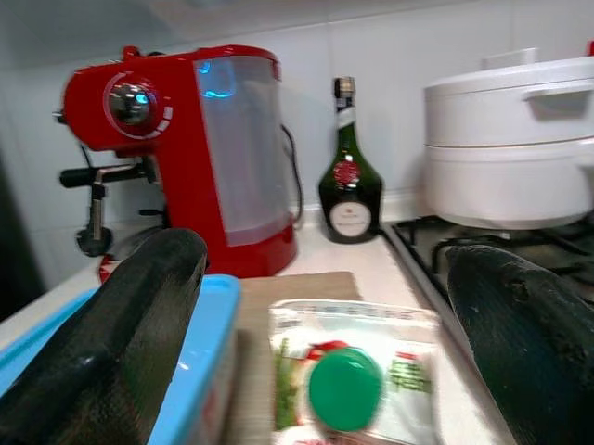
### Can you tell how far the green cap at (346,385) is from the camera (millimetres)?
149 millimetres

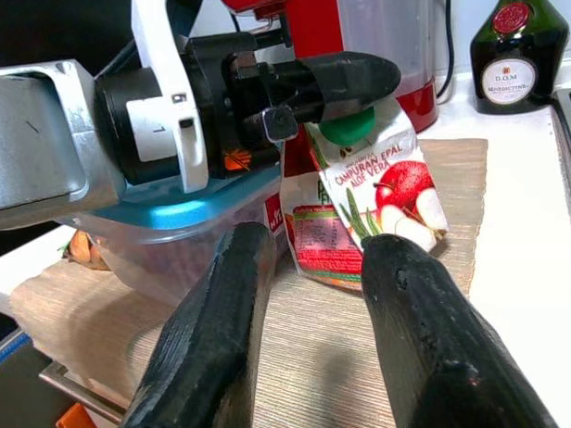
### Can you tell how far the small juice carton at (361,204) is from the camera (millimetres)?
199 millimetres

